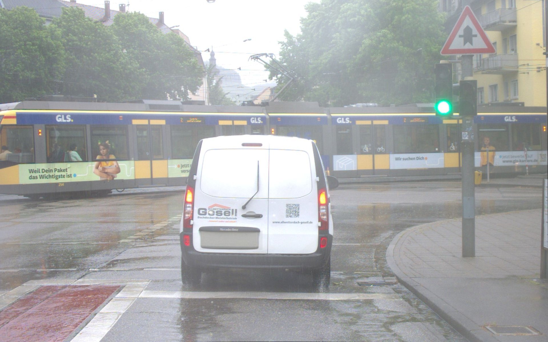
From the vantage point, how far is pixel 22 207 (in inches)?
1081

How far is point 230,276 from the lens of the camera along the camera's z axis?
10646 millimetres

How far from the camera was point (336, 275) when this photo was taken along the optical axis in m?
10.7

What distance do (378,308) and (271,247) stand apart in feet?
4.45

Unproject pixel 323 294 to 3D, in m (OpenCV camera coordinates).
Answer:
(0.56, 1.38, 10.71)

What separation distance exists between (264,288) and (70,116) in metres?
23.0

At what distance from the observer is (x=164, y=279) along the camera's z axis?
11839 mm

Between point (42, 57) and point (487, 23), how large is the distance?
6816cm

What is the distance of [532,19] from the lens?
1167 cm

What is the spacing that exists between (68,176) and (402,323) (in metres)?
23.6

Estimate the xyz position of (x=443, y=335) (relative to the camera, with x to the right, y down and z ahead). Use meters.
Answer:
(1.50, 1.46, 8.55)

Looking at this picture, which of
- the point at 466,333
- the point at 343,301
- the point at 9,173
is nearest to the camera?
the point at 466,333

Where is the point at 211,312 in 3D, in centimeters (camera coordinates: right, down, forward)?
(-66, 156, 1054)

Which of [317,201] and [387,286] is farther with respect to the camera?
[387,286]

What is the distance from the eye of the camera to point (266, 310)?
9890 mm

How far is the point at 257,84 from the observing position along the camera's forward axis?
1067 cm

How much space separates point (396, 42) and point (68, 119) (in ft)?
108

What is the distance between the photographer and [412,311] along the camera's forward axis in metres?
9.83

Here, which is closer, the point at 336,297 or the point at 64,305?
the point at 64,305

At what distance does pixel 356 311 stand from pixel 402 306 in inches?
19.5

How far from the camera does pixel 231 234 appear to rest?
421 inches

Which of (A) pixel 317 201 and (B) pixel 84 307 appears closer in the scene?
(B) pixel 84 307

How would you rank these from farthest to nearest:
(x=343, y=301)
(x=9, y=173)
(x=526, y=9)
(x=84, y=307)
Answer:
(x=9, y=173)
(x=526, y=9)
(x=343, y=301)
(x=84, y=307)
